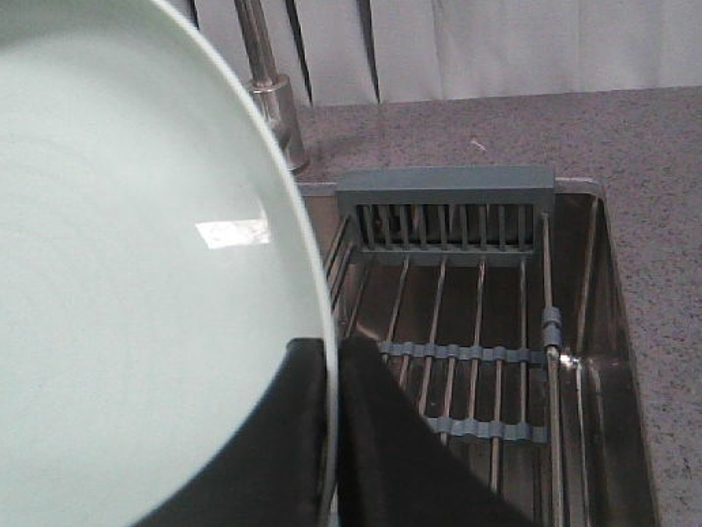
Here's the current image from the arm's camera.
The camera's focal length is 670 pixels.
Input: Could you estimate how far the rack at pixel (x=470, y=323) is from the camera?
Output: approx. 560 mm
Input: camera to the spot at pixel (x=452, y=263) distance pls
Output: approx. 628 mm
Input: How far away from the viewer does the pale mint-green plate at pixel (x=76, y=252) sit?
Output: approx. 154 mm
Input: Not the pixel distance, the real one: how far is the pale mint-green plate at pixel (x=76, y=252) from the rack at pixel (x=470, y=323)?
Output: approx. 439 mm
